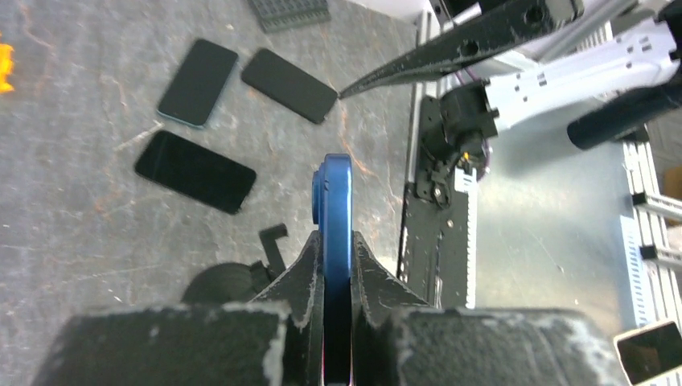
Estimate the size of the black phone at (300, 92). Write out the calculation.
True size ~ 14.3 cm
Edge pixels: (250, 62), (329, 110)
Size in the image = sqrt((329 - 250)**2 + (110 - 62)**2) = 92 px
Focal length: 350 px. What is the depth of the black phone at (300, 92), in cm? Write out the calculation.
Depth = focal length * true size / size in the image = 350 * 14.3 / 92 = 54.4 cm
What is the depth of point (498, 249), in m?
0.579
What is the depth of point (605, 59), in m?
0.407
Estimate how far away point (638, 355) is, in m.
0.582
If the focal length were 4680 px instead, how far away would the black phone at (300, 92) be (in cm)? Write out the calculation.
Depth = focal length * true size / size in the image = 4680 * 14.3 / 92 = 727.4 cm
